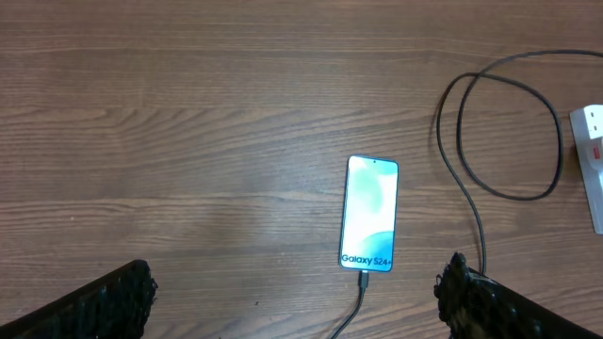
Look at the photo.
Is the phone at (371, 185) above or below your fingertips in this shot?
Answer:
above
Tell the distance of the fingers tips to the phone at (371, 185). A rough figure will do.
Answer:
36 centimetres
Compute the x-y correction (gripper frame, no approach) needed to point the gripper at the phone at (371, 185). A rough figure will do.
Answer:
right by 10 centimetres, down by 14 centimetres
